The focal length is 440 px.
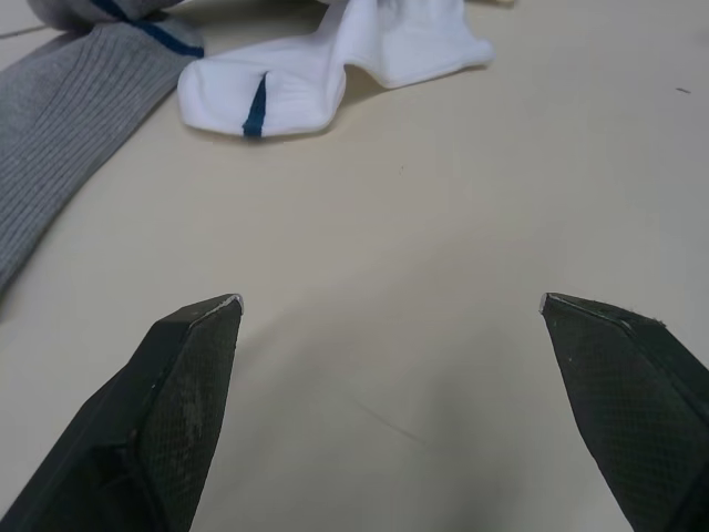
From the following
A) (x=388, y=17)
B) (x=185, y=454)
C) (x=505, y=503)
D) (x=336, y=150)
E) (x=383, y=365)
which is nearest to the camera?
(x=185, y=454)

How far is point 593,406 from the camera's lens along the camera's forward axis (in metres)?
0.08

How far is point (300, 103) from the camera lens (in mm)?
206

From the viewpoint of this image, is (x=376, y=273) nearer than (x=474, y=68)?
Yes

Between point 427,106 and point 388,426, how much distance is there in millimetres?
164

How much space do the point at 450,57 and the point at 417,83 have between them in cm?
2.8

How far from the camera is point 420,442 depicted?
12.7 centimetres

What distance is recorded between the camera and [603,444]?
0.259 ft

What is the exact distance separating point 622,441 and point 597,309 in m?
0.02

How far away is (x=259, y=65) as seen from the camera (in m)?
0.22

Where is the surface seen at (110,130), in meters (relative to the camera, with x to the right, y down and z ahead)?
(-0.113, -0.062, 0.200)

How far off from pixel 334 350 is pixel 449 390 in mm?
39

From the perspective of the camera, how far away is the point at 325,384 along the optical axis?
13.8 cm

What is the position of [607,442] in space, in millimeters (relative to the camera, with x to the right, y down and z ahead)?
(45, 32, 77)

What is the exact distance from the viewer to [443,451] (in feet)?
0.40

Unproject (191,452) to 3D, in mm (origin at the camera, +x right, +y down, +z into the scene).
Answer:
(-26, 30, 69)

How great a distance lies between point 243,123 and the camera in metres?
0.20

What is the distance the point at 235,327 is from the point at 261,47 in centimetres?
19.3

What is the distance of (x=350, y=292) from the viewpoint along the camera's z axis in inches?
6.30

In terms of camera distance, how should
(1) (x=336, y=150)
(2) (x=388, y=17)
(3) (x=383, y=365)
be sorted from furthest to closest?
(2) (x=388, y=17)
(1) (x=336, y=150)
(3) (x=383, y=365)

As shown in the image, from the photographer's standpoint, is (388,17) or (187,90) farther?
(388,17)

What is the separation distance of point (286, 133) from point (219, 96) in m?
0.04

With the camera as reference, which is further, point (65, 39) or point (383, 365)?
point (65, 39)
